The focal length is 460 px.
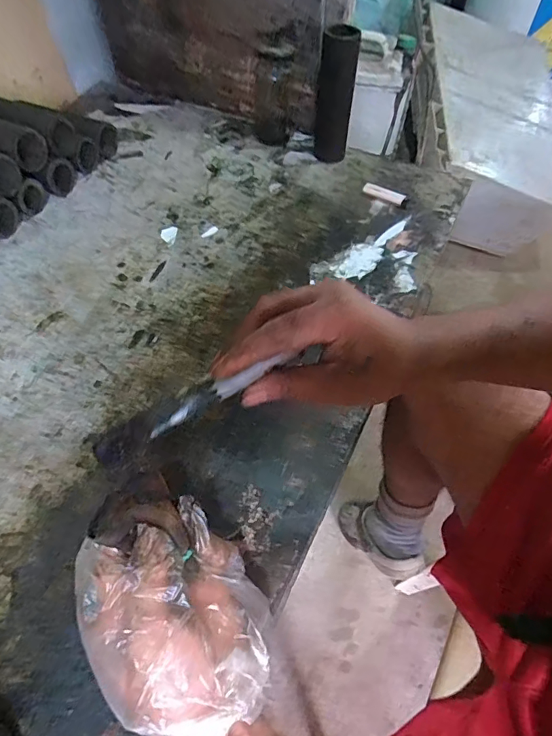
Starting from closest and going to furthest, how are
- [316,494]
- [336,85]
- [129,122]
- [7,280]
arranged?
1. [316,494]
2. [7,280]
3. [336,85]
4. [129,122]

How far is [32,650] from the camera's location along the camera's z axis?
36.1cm

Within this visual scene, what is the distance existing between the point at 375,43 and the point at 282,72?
0.39 metres

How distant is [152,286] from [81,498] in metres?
0.30

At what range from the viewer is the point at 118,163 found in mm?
791

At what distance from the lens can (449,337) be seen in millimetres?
310

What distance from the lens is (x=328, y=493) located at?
44.3 cm

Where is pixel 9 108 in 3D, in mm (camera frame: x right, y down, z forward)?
(-374, -360, 690)

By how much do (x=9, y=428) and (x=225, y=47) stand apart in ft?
2.29

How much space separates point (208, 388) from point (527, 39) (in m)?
1.57

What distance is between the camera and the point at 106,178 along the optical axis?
77.1 centimetres

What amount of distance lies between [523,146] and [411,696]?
1.20 meters

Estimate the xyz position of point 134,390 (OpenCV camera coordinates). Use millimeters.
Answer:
(-161, 28, 527)

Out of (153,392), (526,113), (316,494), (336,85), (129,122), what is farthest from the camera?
(526,113)

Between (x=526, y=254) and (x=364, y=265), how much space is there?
793 mm

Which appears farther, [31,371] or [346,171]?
[346,171]

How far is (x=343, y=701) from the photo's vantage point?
76.4cm

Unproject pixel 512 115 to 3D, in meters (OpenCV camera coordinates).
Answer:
(0.565, -0.593, 1.122)

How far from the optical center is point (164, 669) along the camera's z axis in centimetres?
23.4

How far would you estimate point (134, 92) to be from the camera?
36.35 inches

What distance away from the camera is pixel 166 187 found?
76.0 cm

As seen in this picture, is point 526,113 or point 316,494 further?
point 526,113

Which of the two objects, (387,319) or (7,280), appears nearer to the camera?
(387,319)
